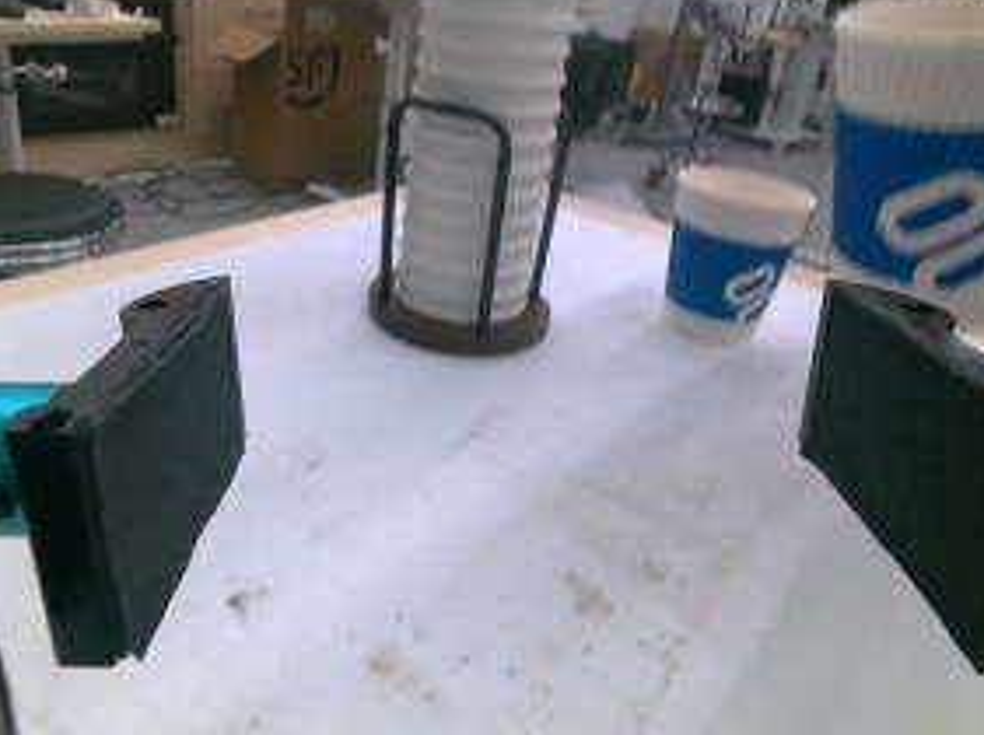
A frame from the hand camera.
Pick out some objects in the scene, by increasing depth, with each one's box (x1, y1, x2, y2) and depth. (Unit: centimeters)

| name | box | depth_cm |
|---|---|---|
| black metal cup holder | [368, 98, 571, 357] | 40.9 |
| blue and white paper cup | [665, 168, 816, 343] | 42.4 |
| cardboard box | [630, 28, 704, 102] | 462.6 |

